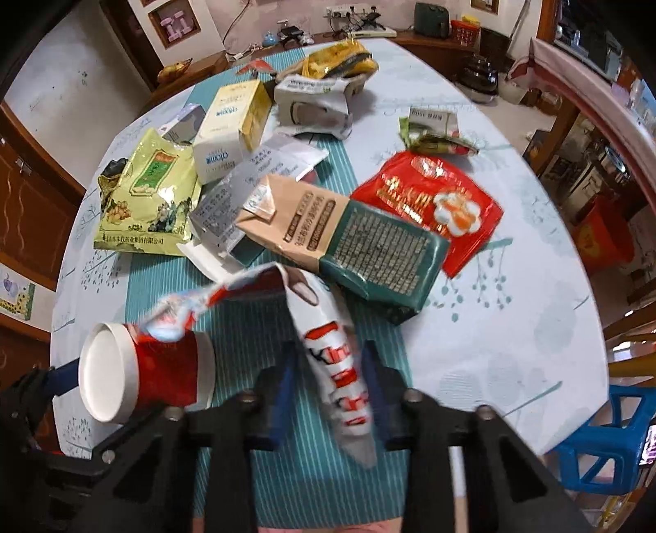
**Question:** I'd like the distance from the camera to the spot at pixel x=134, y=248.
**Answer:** Around 17.2 cm

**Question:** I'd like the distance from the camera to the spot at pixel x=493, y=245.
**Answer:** Around 15.1 cm

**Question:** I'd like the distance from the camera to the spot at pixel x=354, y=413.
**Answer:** Around 9.4 cm

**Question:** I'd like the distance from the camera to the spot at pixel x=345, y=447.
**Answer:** Around 12.0 cm

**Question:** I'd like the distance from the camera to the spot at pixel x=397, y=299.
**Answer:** Around 10.0 cm

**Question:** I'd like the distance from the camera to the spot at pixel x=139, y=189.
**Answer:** Around 16.9 cm

